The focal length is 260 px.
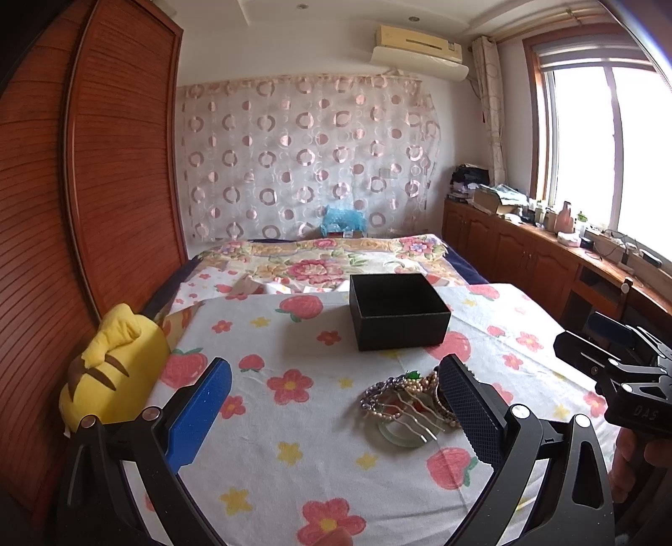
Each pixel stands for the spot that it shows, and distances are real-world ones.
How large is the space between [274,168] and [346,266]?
47.80 inches

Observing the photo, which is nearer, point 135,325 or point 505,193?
point 135,325

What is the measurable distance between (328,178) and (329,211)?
293 mm

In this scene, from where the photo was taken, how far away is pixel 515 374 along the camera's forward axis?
0.923 ft

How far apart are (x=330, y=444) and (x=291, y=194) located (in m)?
2.093

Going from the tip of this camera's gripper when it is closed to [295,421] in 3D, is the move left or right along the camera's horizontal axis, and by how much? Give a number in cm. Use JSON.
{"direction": "left", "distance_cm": 4.2}

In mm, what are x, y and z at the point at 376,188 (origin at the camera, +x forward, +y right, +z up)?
(2123, 353, 843)

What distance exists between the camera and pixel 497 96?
1.445 meters

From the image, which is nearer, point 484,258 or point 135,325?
point 135,325

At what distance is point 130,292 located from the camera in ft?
2.480

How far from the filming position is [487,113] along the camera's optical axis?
1.584 metres

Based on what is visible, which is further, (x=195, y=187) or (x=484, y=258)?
(x=195, y=187)

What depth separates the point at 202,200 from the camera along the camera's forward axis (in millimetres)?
1957

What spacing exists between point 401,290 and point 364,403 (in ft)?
0.756

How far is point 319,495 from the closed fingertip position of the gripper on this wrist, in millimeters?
154

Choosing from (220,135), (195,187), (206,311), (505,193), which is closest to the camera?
(206,311)

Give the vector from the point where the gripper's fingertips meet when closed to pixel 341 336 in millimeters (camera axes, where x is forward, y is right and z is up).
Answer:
(245, 9, -39)

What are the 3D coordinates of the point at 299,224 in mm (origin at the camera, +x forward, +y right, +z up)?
(2185, -314, 530)

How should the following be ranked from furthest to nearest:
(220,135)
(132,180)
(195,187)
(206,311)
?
(195,187) > (220,135) > (132,180) > (206,311)

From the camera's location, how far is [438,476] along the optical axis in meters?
0.178

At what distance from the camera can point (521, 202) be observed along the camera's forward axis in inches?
57.91

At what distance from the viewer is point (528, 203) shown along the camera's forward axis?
1.477 m

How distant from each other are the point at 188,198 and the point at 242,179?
0.533 meters

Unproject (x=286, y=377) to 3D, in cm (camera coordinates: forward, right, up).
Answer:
(30.1, -6.1, -11.4)

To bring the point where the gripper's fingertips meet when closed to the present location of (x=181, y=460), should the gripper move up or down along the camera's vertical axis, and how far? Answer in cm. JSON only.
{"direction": "down", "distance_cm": 2.0}

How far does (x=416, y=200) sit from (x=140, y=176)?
6.763ft

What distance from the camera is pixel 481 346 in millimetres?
341
